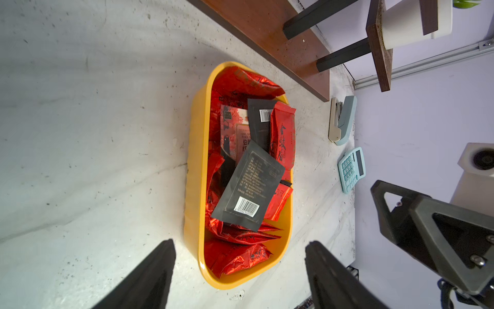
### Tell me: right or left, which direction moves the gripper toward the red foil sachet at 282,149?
right

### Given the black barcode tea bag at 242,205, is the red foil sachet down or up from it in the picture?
up

